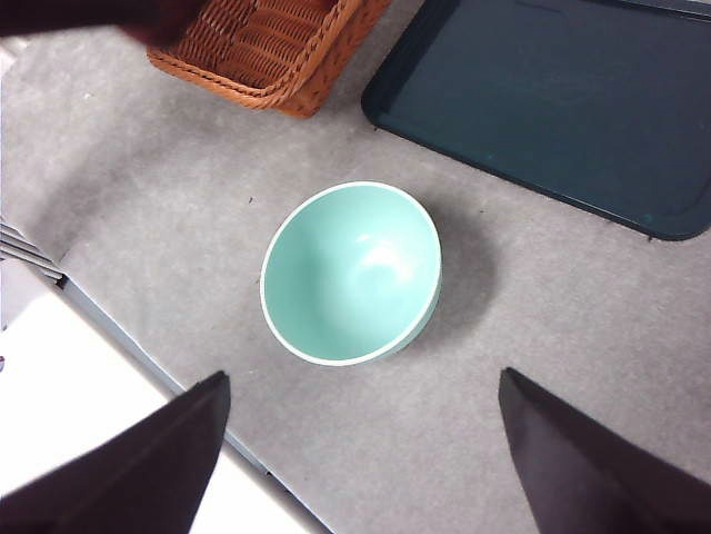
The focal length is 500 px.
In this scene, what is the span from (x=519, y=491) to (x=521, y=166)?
0.204m

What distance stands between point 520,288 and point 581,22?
0.674 ft

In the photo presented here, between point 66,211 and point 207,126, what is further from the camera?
point 66,211

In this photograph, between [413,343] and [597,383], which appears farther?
[413,343]

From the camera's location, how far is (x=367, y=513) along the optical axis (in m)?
0.305

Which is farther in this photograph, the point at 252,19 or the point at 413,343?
the point at 252,19

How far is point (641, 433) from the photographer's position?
268 mm

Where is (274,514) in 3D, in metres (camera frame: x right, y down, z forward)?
(-0.058, 0.161, 0.326)

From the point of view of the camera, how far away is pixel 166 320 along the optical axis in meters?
0.415

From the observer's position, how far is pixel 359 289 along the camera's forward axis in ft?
1.174

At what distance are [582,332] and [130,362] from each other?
34.5 cm

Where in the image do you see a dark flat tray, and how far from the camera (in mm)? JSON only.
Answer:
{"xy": [557, 100], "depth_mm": 351}

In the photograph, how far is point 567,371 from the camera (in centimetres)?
29.2

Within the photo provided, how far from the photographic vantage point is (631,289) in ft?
0.965

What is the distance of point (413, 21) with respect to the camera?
0.423m

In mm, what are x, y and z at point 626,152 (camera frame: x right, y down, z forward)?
(166, -72, 320)

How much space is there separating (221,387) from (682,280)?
0.899 ft

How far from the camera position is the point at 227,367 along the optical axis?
378 millimetres
